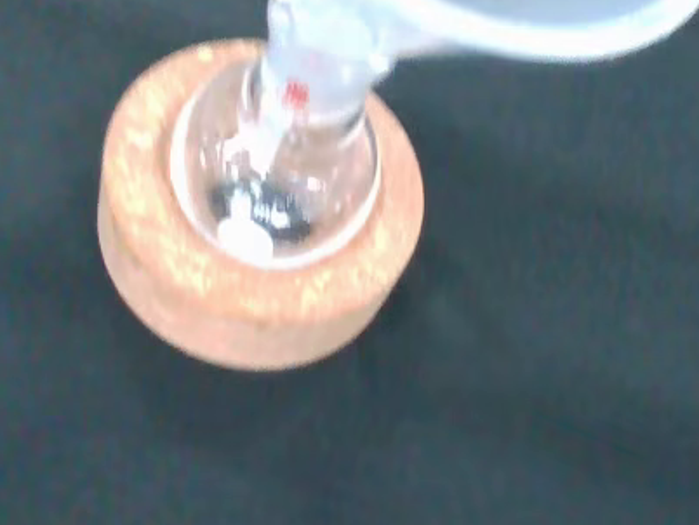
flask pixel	277,176
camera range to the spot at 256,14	321 mm
